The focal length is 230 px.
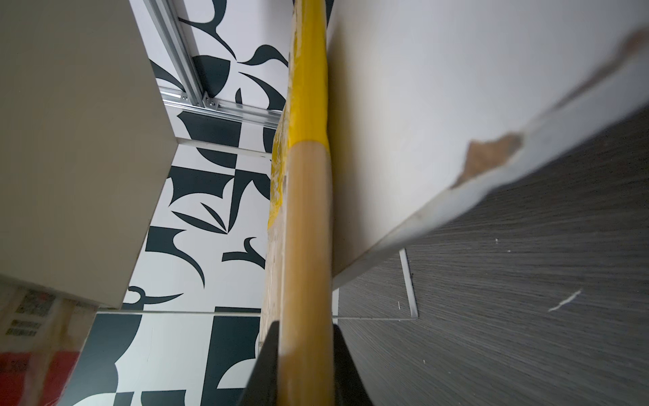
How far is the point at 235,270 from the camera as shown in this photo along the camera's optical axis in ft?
1.877

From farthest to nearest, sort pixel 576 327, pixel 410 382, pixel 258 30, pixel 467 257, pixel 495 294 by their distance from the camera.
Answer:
pixel 258 30 → pixel 410 382 → pixel 467 257 → pixel 495 294 → pixel 576 327

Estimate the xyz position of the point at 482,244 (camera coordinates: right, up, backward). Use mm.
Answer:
(158, -34, -208)

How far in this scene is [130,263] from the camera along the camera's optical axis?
229mm

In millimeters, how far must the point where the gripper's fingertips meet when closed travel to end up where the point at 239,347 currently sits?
552

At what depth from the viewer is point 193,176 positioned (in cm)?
58.6

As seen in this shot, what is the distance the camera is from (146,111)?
230 mm

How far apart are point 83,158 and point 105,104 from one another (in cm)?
4.5

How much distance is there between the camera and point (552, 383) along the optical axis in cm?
15.1

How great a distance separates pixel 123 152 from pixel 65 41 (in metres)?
0.082

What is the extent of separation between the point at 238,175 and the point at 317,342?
59.5 centimetres

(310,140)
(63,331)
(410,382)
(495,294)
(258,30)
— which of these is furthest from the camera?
(258,30)

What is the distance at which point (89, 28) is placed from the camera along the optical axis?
15.1 cm

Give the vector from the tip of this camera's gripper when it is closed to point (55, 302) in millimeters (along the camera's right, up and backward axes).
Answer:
(-173, -11, -60)

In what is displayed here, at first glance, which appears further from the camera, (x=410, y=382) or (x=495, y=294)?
(x=410, y=382)

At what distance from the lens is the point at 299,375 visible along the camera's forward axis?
0.190 feet

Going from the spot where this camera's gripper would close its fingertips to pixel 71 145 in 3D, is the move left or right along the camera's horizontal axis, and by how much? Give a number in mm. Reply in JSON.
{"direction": "left", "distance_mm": 152}

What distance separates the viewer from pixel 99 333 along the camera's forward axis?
48.8 cm

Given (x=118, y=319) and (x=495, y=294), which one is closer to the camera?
(x=495, y=294)

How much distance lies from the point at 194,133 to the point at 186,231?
0.243 metres

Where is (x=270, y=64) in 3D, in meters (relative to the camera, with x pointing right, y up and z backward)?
(-0.084, 0.277, -0.478)

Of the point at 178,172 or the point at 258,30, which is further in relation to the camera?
the point at 178,172

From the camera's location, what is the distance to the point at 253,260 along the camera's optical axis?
586 millimetres

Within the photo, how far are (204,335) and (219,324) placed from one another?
37 millimetres

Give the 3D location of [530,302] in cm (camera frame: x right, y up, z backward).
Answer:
(16.2, -6.7, -16.7)

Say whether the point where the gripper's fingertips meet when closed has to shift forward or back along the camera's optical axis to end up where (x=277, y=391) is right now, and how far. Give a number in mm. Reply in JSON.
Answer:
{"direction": "back", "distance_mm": 35}

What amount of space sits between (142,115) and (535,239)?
0.352m
